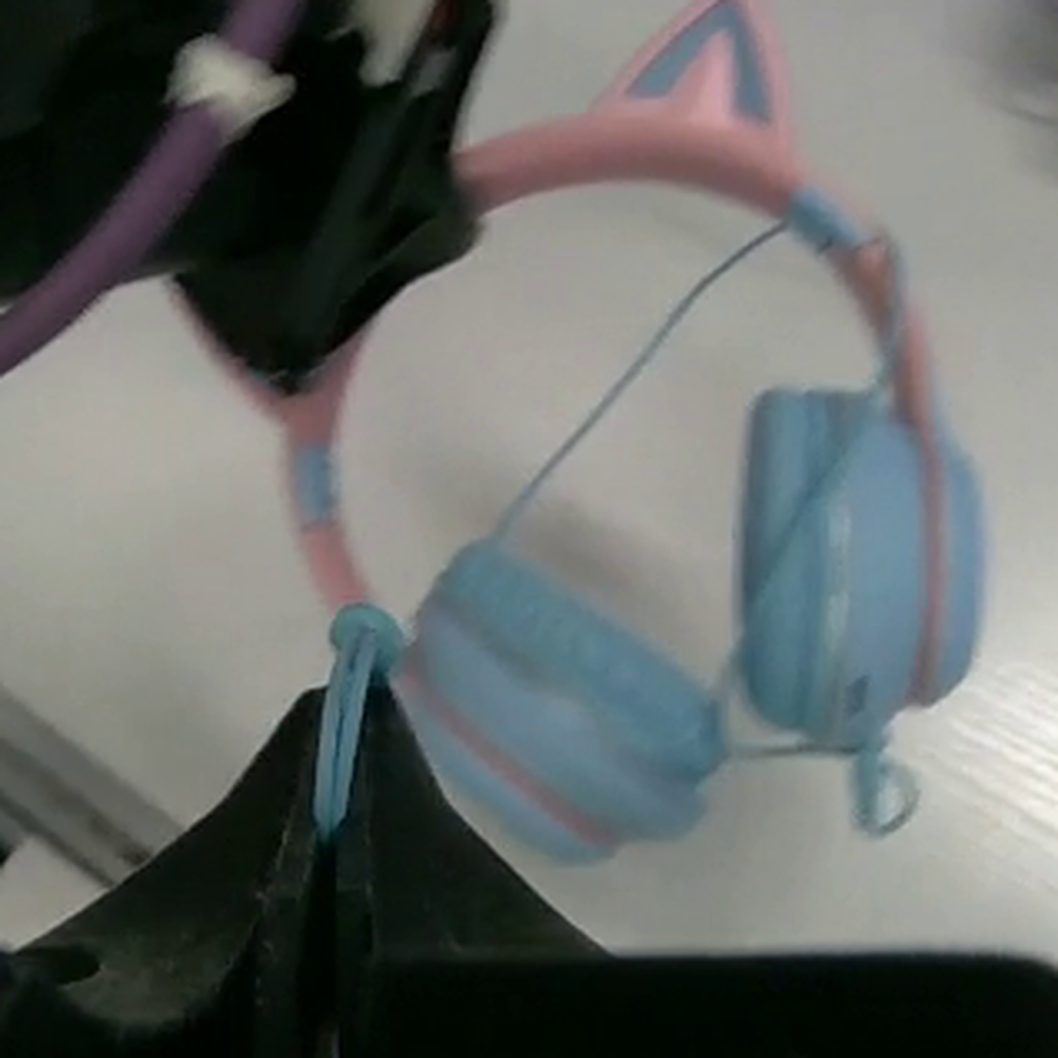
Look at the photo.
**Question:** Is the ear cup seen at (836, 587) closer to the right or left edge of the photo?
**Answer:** right

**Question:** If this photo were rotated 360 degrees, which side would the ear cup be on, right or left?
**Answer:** right

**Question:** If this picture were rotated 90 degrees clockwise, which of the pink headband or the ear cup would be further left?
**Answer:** the ear cup

